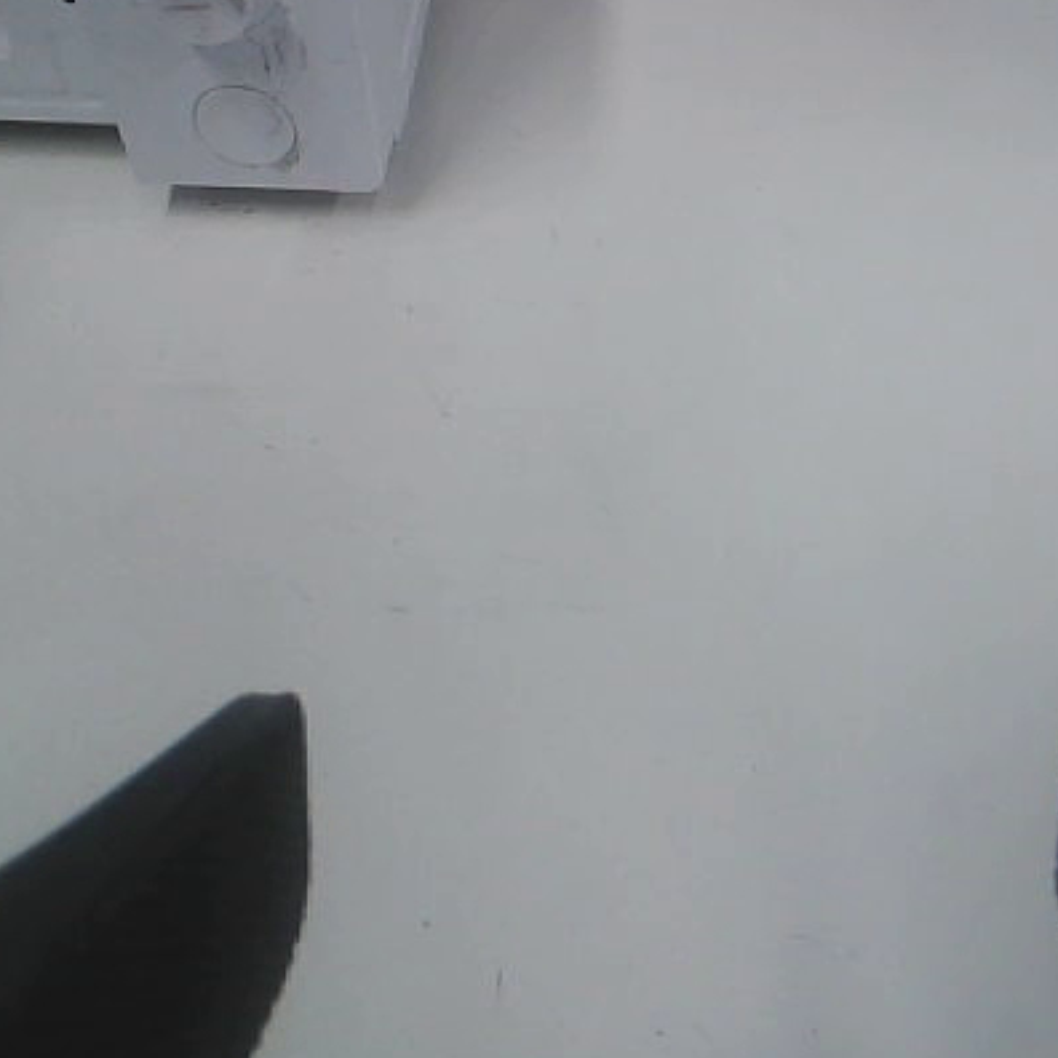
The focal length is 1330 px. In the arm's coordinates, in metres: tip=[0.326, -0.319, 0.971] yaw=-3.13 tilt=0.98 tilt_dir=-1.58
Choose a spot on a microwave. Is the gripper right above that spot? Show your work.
Microwave: pixel (220, 6)
Where the gripper would land: below the picture
Offset right in the picture ≈ -0.140 m
Offset up in the picture ≈ 0.321 m
Picture right, in the arm's axes = (cos(yaw), sin(yaw)) = (cos(-3.13), sin(-3.13)) = (-1.000, -0.012)
Picture up, in the arm's axes = (-sin(yaw), cos(yaw)) = (0.012, -1.000)
Move = offset right · picture right + offset up · picture up = -0.140 · (-1.000, -0.012) + 0.321 · (0.012, -1.000) = (0.144, -0.319) m
New position = tip + move = (0.326, -0.319) + (0.144, -0.319) = (0.470, -0.638) m
Length of the move = √(0.144² + (-0.319)²) = 0.350 m
Lined up (within 0.02 m)? 0.350 ≥ 0.02, so no
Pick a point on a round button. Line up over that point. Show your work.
Round button: pixel (244, 121)
Where the gripper would land: below the picture
Offset right in the picture ≈ -0.147 m
Offset up in the picture ≈ 0.332 m
Picture right, in the arm's axes = (cos(yaw), sin(yaw)) = (cos(-3.13), sin(-3.13)) = (-1.000, -0.012)
Picture up, in the arm's axes = (-sin(yaw), cos(yaw)) = (0.012, -1.000)
Move = offset right · picture right + offset up · picture up = -0.147 · (-1.000, -0.012) + 0.332 · (0.012, -1.000) = (0.151, -0.330) m
New position = tip + move = (0.326, -0.319) + (0.151, -0.330) = (0.477, -0.649) m
Length of the move = √(0.151² + (-0.330)²) = 0.363 m
Already lined up (within 0.02 m)? 0.363 ≥ 0.02, so no
